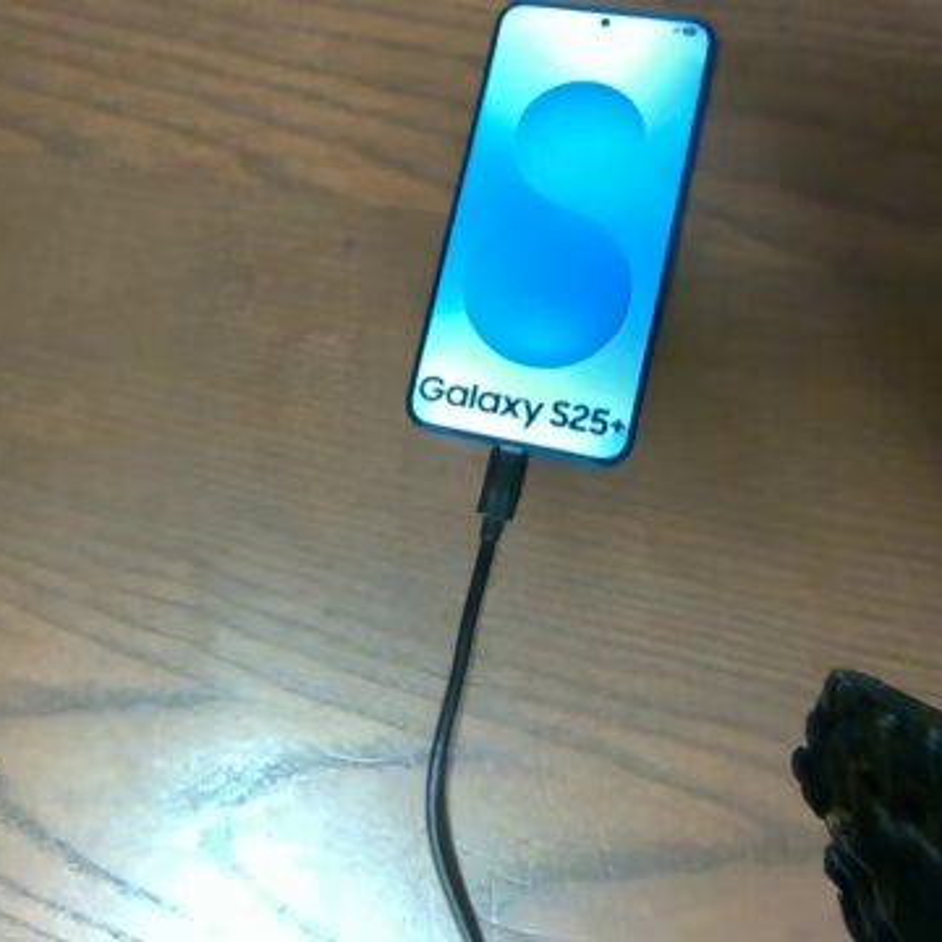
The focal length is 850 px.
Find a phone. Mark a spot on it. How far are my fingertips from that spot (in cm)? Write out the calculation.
Where the fingertips would meet: pixel (350, 778), depth ≈ 9.5 cm
Phone: pixel (597, 82), depth ≈ 28.8 cm
Forward = object depth - fingertip depth = 28.8 - 9.5 = 19.3 cm
Right of the fingertips ≈ 8.4 cm
Down from the fingertips ≈ -16.5 cm
Total distance = √(forward² + right² + down²) = √(19.3² + 8.4² + (-16.5)²) = 26.7 cm
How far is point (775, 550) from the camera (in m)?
0.27
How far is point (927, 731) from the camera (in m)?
0.08
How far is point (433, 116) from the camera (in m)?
0.30
